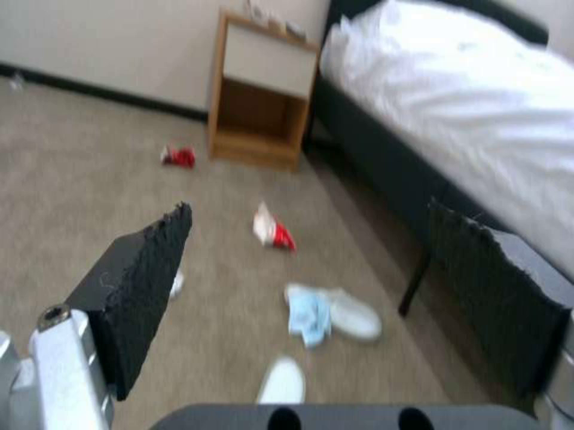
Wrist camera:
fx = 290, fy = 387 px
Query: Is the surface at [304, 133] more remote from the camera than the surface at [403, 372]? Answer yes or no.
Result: Yes
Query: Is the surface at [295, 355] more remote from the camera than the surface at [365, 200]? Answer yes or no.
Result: No
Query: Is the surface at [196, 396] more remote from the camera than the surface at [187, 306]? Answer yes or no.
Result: No
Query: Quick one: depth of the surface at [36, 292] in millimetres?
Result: 593 mm
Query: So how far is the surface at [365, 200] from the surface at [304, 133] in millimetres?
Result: 488 mm
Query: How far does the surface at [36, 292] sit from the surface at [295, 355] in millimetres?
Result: 556 mm
